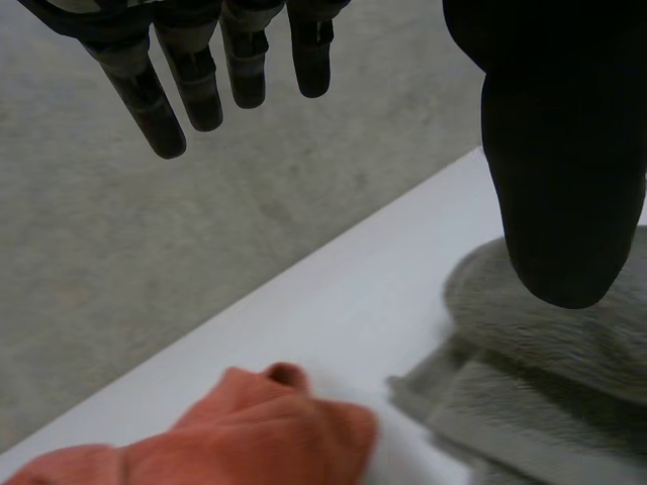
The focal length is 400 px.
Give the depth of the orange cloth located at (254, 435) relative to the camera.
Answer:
0.25 m.
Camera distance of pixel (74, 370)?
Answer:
0.59 m.
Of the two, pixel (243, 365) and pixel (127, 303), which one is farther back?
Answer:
Pixel (127, 303).
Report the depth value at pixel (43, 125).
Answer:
0.55 m.
